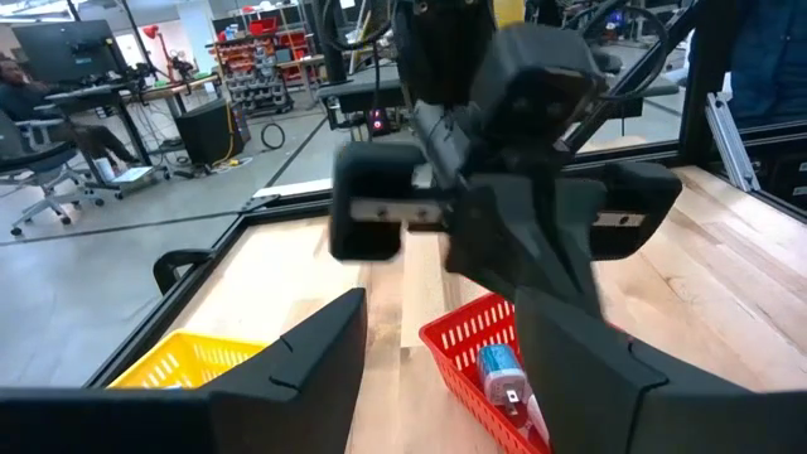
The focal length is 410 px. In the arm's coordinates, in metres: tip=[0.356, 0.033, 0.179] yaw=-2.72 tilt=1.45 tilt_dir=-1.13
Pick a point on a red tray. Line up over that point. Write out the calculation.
Red tray: at (474, 327)
Going straight down, the gripper lands: below the picture
Gap right in the picture ≈ 0.018 m
Gap up in the picture ≈ 0.169 m
Picture right, in the arm's axes = (cos(yaw), sin(yaw)) = (cos(-2.72), sin(-2.72)) = (-0.912, -0.409)
Picture up, in the arm's axes = (-sin(yaw), cos(yaw)) = (0.409, -0.912)
Move = gap right × picture right + gap up × picture up = 0.018 × (-0.912, -0.409) + 0.169 × (0.409, -0.912) = (0.053, -0.161) m
New position = tip + move = (0.356, 0.033) + (0.053, -0.161) = (0.409, -0.128) m
Distance to move = √(0.053² + (-0.161)²) = 0.169 m
Lined up before moving (within 0.02 m)? 0.169 ≥ 0.02, so no
